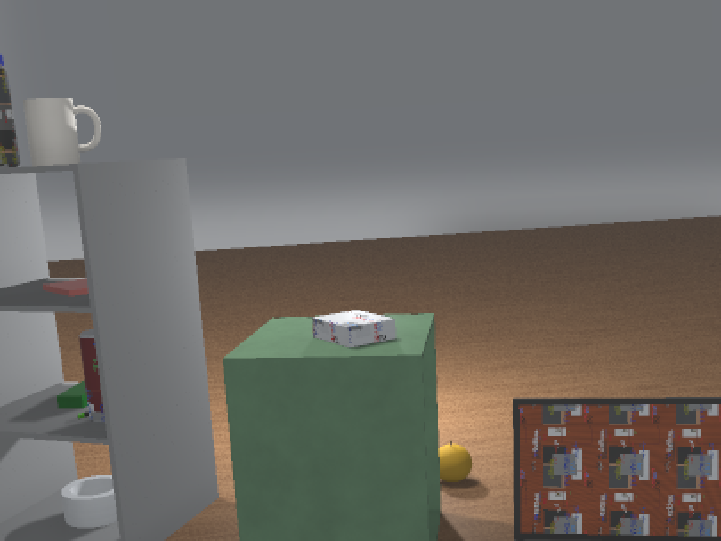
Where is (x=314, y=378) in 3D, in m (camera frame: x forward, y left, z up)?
(1.048, 0.057, -0.133)

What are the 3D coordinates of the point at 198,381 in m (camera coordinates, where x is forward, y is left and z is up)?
(1.385, 0.264, -0.182)

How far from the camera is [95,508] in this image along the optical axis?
131.9 cm

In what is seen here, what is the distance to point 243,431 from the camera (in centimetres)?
107.1

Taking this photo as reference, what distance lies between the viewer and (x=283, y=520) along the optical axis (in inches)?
42.53

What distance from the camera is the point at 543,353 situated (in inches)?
92.43

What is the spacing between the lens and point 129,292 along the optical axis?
3.985 feet

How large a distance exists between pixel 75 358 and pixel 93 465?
3.362 feet

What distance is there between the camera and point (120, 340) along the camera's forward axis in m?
1.19

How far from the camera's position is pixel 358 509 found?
1064 millimetres

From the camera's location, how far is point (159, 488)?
4.170 feet

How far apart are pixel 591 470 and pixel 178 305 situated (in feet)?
2.18

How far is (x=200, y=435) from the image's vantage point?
1.39 meters

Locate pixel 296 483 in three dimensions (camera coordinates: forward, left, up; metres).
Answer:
(1.071, 0.082, -0.271)
